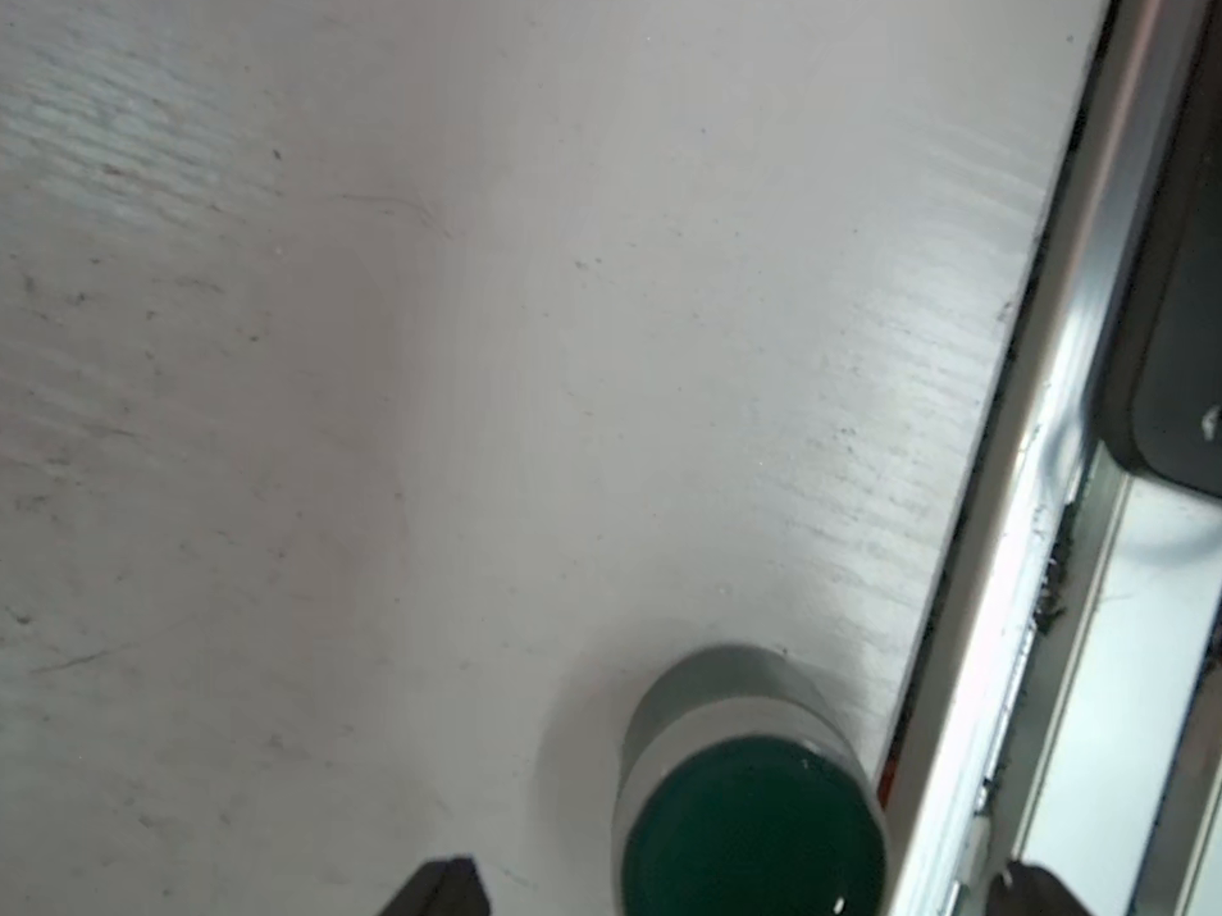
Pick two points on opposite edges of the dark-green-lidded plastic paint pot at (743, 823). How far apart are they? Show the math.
True span ≈ 3.1 cm
Opposite edges: (615, 832), (883, 832)
Span in pixels = 883 - 615 = 268 px
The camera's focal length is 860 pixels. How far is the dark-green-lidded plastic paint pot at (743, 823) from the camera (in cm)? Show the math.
Distance from the camera = focal length * true span / span in pixels = 860 * 3.1 / 268 = 9.9 cm
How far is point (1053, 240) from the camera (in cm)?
13.4
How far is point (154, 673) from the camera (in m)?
0.124
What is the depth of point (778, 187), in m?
0.129
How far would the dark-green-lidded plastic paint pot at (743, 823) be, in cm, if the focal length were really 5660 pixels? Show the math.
Distance from the camera = focal length * true span / span in pixels = 5660 * 3.1 / 268 = 65.5 cm
